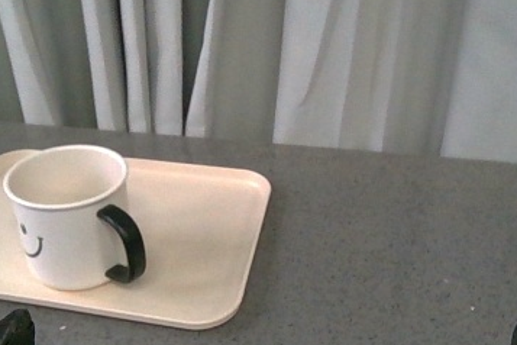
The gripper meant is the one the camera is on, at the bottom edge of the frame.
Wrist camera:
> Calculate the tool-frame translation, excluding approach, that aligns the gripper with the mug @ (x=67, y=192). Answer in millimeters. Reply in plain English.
To center the mug @ (x=67, y=192) on the tool axis, the gripper moves 145 mm left and 171 mm down.
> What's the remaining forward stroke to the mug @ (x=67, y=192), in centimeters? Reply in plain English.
Measured along the approach axis, the fingertips are short of the mug @ (x=67, y=192) by 35.4 cm.
